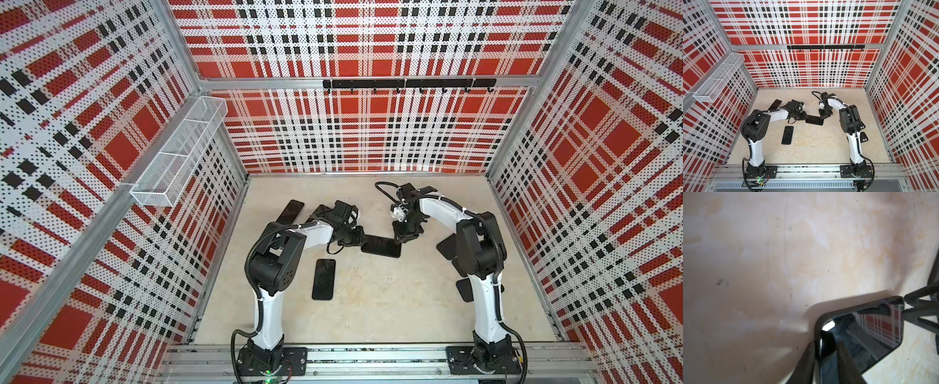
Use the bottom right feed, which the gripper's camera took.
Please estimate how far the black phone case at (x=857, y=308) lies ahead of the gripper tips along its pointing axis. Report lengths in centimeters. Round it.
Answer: 3 centimeters
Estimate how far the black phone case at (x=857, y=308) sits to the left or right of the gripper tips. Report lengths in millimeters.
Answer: Right: 35 millimeters
